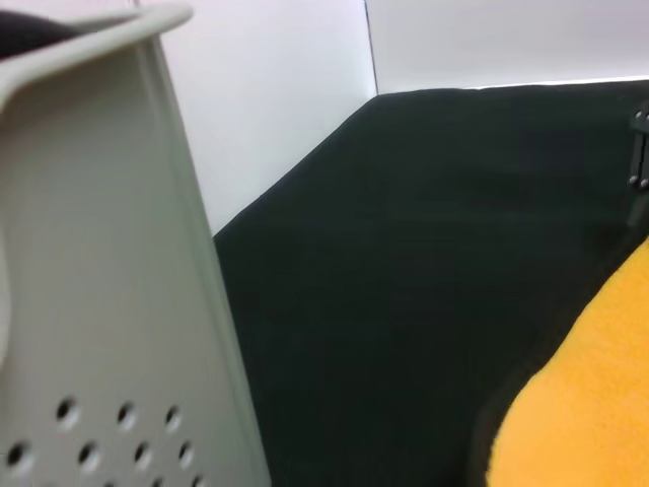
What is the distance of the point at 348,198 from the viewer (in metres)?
0.55

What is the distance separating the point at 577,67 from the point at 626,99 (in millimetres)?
92

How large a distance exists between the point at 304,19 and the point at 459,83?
247 millimetres

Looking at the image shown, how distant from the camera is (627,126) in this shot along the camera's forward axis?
58.1 cm

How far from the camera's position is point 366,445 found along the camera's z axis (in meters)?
0.29

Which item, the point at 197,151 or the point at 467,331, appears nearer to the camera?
the point at 467,331

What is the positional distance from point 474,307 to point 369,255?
10.1 centimetres

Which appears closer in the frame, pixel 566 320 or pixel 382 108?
pixel 566 320

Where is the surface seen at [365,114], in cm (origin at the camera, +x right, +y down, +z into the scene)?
(5.8, -16.2, 75.7)

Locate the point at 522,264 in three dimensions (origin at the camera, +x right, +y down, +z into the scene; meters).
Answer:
(0.133, 0.011, 0.402)

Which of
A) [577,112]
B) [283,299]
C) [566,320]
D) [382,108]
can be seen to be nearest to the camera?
[566,320]

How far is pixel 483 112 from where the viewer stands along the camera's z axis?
0.69m

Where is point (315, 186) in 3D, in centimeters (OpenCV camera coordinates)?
(-0.2, -5.7, 58.3)

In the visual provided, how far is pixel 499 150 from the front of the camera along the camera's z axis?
584mm

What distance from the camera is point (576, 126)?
0.61m

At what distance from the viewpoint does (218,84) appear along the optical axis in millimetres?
504

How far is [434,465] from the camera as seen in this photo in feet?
0.89

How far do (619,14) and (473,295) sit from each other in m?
0.47

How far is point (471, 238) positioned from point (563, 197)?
90 millimetres

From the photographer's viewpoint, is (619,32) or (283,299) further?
(619,32)

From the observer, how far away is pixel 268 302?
1.359ft

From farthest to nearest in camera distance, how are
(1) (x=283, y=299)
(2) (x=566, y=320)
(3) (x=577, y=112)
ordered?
1. (3) (x=577, y=112)
2. (1) (x=283, y=299)
3. (2) (x=566, y=320)

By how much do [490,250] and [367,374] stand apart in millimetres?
147
